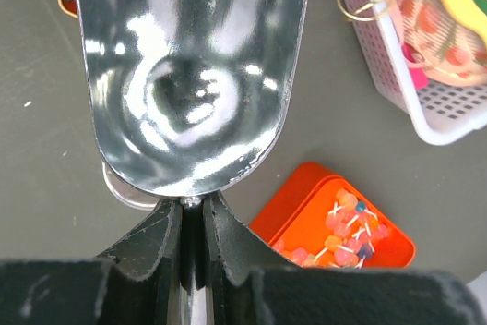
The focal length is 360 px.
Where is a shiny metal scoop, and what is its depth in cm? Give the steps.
Location: (191, 3)
Edges: (85, 57), (296, 57)
Span in pixels = 296 - 85 = 211 px
Actual span: about 6.5 cm
Distance from the camera = focal length * actual span / span in pixels = 360 * 6.5 / 211 = 11.1 cm
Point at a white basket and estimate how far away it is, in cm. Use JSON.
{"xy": [445, 112], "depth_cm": 38.9}
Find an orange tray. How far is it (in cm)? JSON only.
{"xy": [293, 217], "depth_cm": 40.6}
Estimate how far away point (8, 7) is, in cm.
33.6
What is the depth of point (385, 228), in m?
0.501
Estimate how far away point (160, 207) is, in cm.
11.2
